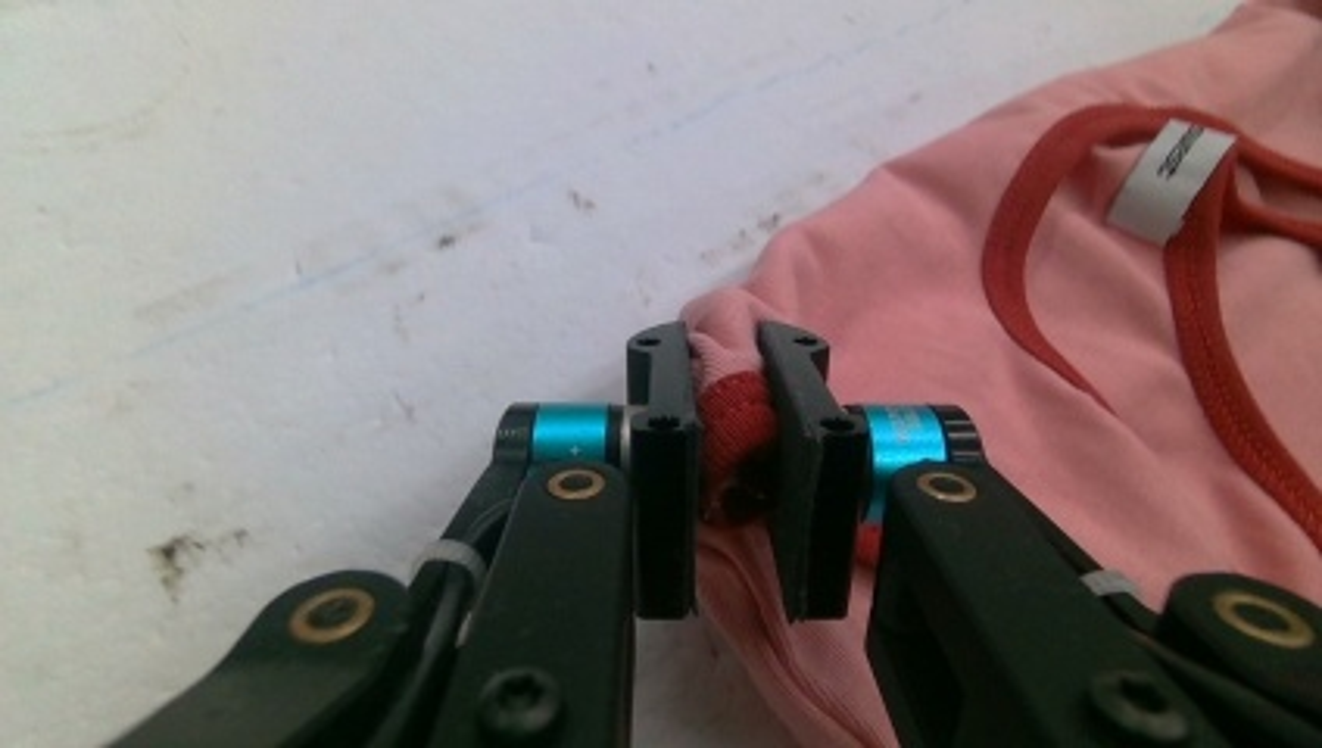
How wide must the gripper open to fit around the small white label at 1183,157? In m, please. Number only.
Answer:
0.014
How far does the small white label at 1183,157 extend at its longest? In m, please. Number only.
Answer:
0.031
Estimate depth: the small white label at 1183,157. In m, please. Number only.
Answer:
0.159
What's the 3D distance the fabric at 1120,350 to the small white label at 1183,157? In m, please. Number only.
Answer:
0.052
Checking: how far is the fabric from my camera right now? In m, please. Number only.
Answer:
0.149
